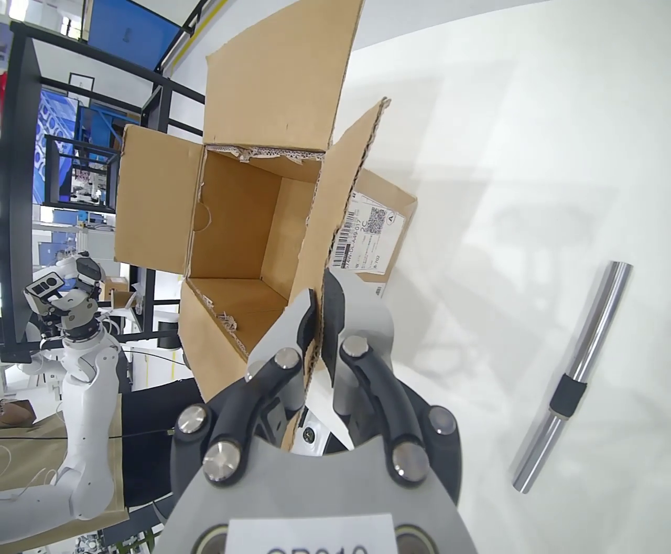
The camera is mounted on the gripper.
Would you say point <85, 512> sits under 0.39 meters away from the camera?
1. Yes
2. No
2.

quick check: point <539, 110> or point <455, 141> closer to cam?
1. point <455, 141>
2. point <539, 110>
2.

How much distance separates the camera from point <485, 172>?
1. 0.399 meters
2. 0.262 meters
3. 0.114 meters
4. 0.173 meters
2.

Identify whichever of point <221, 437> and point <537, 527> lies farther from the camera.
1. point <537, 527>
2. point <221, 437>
1.

